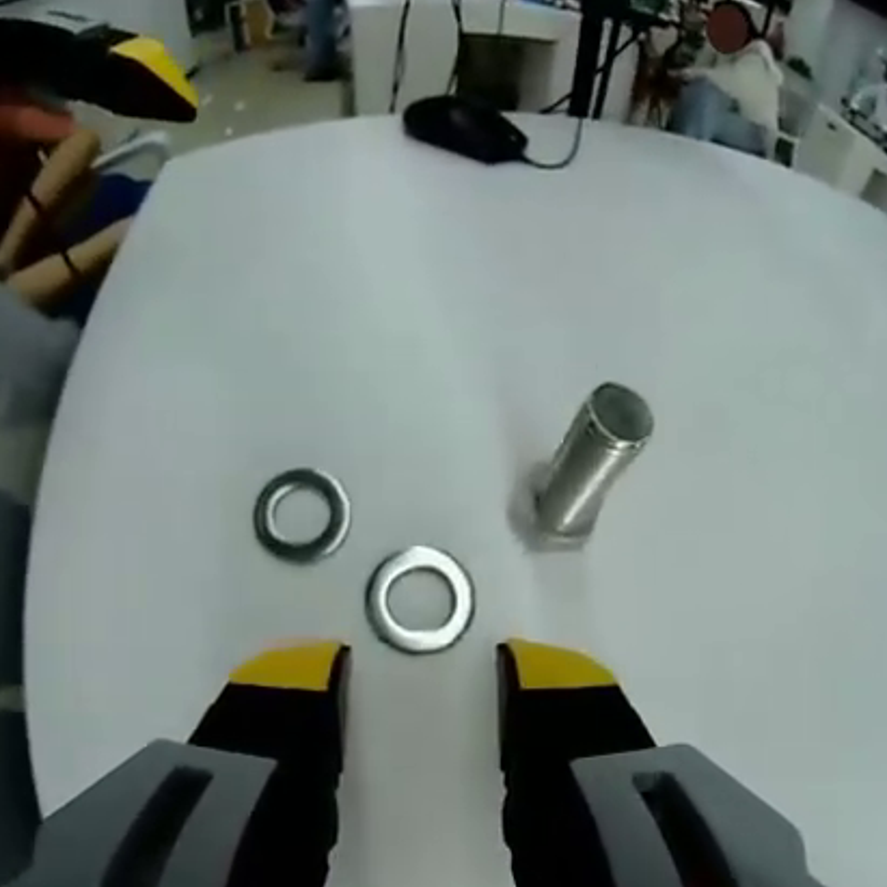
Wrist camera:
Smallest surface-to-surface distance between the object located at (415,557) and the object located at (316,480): 17 mm
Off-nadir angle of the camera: 30 deg
